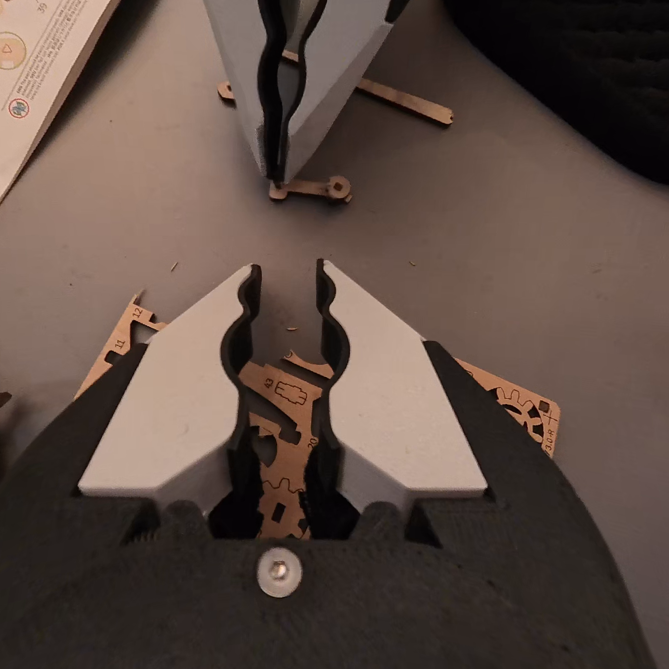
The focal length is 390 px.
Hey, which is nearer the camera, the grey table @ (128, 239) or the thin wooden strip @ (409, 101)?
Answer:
grey table
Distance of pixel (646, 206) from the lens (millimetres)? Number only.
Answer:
212
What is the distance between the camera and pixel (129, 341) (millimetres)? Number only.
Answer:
144
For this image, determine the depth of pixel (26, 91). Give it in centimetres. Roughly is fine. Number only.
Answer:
14
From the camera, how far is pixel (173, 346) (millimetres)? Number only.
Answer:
90
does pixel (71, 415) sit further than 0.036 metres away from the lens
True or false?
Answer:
true
